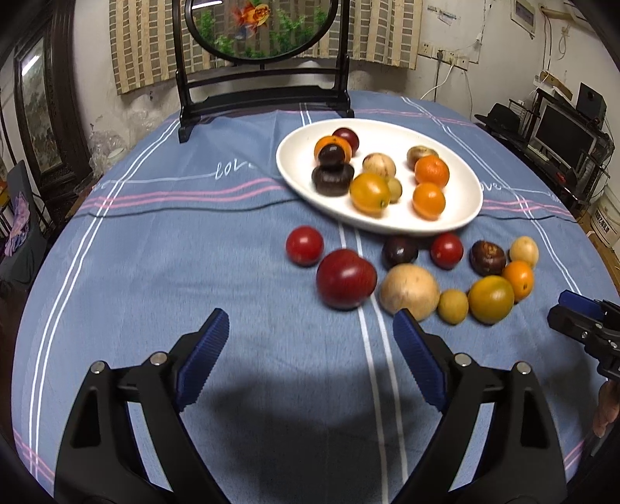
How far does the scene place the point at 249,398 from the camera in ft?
0.403

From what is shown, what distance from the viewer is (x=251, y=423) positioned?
0.111 metres

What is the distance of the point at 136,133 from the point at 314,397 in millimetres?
1432

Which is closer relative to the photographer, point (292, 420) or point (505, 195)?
point (292, 420)

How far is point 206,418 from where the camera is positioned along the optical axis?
0.110 meters

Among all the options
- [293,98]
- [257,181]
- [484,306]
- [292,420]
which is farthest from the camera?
[293,98]

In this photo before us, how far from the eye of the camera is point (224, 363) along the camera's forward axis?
0.137 meters

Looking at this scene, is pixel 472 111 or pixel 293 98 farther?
pixel 472 111

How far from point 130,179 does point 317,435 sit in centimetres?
38.5

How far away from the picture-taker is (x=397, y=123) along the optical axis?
0.422 metres

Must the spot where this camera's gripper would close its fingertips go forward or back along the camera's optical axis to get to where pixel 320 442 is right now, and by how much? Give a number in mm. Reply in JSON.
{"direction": "back", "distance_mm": 26}

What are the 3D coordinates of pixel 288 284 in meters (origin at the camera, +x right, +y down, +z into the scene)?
(-0.016, 0.030, 0.181)

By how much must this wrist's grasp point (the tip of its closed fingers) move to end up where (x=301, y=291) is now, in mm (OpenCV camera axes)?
(-6, -1, 47)

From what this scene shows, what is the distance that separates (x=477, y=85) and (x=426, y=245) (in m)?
1.434

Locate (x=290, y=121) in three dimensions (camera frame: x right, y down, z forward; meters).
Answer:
(-0.037, -0.245, 0.423)

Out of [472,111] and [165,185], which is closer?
[165,185]

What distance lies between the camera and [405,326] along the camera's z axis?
0.323 ft

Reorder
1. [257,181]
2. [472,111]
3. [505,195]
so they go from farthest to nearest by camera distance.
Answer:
[472,111] > [505,195] > [257,181]

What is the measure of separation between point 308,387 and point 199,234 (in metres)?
0.166

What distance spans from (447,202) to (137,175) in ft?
1.418

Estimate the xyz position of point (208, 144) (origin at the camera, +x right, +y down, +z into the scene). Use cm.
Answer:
(-17.2, -17.3, 35.2)

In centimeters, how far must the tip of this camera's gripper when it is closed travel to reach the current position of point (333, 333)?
4.0

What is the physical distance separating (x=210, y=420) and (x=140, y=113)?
1.390 m

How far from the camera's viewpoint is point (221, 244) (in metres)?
0.206

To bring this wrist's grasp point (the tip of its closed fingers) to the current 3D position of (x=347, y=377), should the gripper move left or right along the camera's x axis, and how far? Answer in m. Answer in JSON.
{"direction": "right", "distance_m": 0.024}

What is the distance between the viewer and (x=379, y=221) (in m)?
0.181

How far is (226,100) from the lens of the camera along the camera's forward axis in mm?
415
